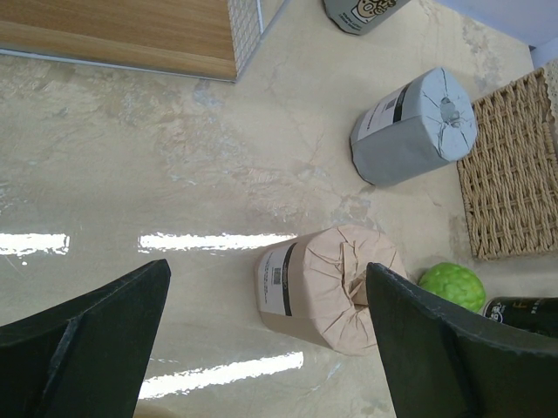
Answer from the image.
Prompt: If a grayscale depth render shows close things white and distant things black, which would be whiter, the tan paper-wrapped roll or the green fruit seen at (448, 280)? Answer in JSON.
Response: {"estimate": "the tan paper-wrapped roll"}

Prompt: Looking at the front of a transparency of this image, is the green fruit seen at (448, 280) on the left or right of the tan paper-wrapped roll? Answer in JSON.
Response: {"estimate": "right"}

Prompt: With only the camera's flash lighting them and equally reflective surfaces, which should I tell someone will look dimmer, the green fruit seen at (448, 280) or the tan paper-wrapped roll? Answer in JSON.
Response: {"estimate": "the green fruit"}

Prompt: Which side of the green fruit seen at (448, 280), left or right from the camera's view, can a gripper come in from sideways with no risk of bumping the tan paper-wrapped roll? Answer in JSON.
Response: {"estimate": "right"}

